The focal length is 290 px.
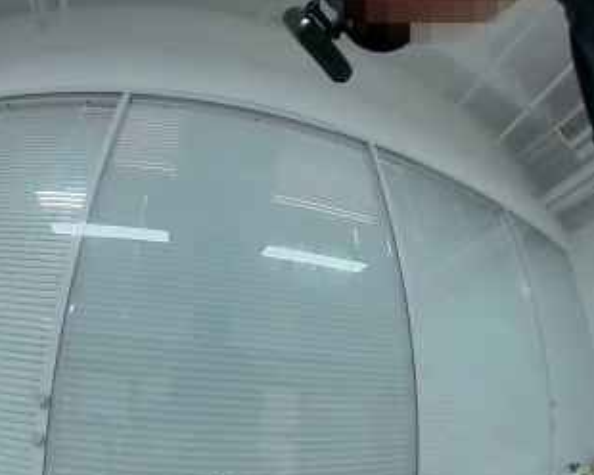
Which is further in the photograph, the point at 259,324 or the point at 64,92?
the point at 64,92

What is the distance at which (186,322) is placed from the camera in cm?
68.4

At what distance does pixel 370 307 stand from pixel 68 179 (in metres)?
1.097

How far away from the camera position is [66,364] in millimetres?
492

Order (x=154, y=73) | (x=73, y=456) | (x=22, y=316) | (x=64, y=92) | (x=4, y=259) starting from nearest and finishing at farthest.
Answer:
(x=73, y=456) < (x=22, y=316) < (x=4, y=259) < (x=64, y=92) < (x=154, y=73)

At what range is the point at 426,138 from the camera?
185.5 centimetres

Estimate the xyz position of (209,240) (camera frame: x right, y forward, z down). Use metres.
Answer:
(-0.257, 0.858, 0.001)

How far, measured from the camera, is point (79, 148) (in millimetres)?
900

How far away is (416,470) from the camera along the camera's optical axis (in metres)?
0.717

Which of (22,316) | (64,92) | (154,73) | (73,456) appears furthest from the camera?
(154,73)

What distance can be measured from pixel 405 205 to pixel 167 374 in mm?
1197

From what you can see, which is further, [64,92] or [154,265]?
[64,92]

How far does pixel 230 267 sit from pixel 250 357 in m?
0.272

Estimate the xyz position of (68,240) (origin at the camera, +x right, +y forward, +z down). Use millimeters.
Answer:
(-641, 679, -34)

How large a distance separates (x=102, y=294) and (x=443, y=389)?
114.0cm

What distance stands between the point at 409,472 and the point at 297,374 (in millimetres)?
486

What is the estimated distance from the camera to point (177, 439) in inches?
19.99

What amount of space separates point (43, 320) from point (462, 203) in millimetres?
1940

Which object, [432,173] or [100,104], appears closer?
[100,104]

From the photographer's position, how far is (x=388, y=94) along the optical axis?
6.620 ft

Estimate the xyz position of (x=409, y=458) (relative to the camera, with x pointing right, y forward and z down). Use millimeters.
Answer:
(390, 727, 631)

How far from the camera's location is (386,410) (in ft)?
2.559

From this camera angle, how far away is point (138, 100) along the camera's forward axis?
3.709ft
